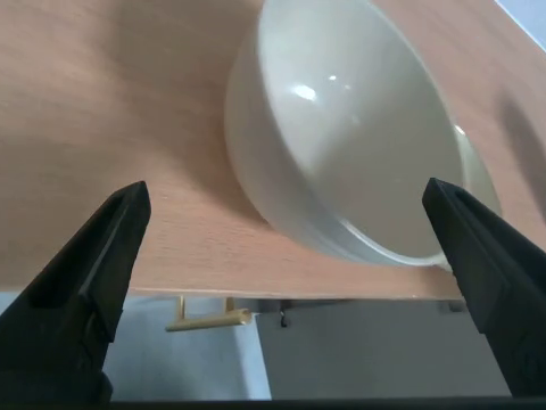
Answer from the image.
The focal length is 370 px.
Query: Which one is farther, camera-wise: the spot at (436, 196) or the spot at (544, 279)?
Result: The spot at (436, 196).
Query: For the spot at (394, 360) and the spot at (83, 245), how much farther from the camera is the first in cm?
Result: 52.5 cm.
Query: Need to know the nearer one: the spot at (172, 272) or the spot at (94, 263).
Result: The spot at (94, 263).
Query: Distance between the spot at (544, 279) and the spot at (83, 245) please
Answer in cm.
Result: 10.7 cm.
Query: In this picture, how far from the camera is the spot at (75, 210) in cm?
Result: 12.8 cm.
